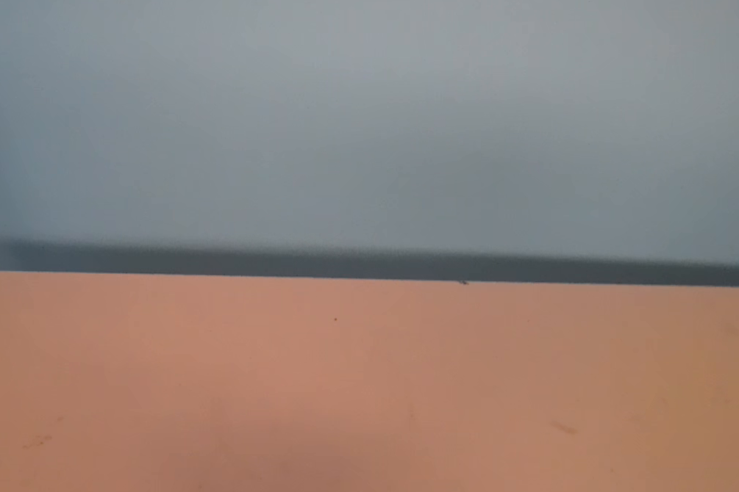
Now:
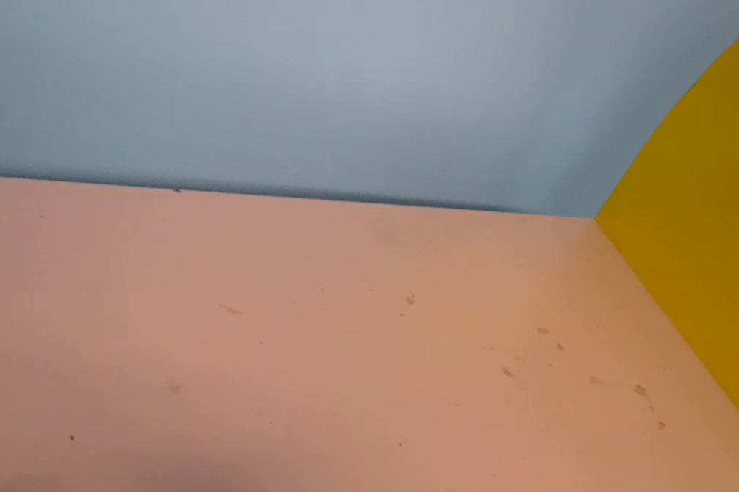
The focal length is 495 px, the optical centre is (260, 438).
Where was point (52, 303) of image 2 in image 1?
[369, 420]
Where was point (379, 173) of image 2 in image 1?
[643, 233]
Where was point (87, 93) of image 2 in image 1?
[326, 176]
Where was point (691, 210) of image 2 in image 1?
out of view
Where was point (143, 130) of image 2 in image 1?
[376, 205]
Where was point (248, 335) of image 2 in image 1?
[593, 461]
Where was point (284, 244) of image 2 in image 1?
[600, 343]
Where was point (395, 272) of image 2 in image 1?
out of view
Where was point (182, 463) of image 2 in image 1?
out of view
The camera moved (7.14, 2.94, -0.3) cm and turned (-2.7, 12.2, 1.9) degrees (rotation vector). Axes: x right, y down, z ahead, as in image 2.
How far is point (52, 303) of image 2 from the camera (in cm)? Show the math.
Same point in image 1: (369, 420)
Lens distortion: small, but non-square pixels can throw off triangulation
Depth ≈ 16.8 cm
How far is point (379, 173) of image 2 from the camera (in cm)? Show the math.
Same point in image 1: (643, 233)
Lens distortion: small, but non-square pixels can throw off triangulation
Depth ≈ 30.9 cm
